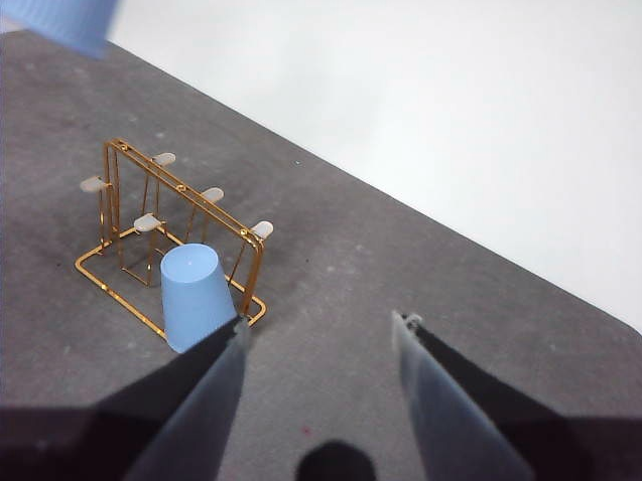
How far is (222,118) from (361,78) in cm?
29.3

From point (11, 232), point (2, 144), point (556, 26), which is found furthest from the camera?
point (2, 144)

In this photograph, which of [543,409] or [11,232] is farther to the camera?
[11,232]

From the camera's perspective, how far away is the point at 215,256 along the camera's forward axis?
474mm

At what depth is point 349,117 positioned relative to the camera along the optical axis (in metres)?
0.863

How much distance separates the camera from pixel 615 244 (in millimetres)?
775

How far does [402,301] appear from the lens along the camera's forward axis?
71.0 cm

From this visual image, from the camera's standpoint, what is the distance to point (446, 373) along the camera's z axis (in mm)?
95

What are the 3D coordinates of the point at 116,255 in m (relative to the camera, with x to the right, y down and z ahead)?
(-0.271, 0.019, 0.611)

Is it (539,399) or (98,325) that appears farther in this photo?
(539,399)

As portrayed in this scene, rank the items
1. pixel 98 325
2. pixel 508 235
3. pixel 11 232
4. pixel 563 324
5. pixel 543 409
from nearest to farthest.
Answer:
pixel 543 409 → pixel 98 325 → pixel 11 232 → pixel 563 324 → pixel 508 235

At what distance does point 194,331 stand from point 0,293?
9.43 inches

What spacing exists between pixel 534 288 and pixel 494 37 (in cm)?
44.3

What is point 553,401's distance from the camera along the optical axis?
2.155ft

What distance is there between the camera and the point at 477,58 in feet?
2.338

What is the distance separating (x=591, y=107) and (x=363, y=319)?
46.9cm

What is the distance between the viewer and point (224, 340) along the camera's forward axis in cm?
10.8

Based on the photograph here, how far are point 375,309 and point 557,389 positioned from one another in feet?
0.968

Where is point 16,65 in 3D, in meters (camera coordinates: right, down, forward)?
(-0.550, -0.317, 0.831)

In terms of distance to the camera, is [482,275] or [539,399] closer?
[539,399]

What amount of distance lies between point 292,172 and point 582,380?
1.957 ft

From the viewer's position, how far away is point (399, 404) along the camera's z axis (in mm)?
580

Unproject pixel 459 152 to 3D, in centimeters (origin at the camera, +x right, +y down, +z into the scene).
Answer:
(24.7, -15.8, 80.8)
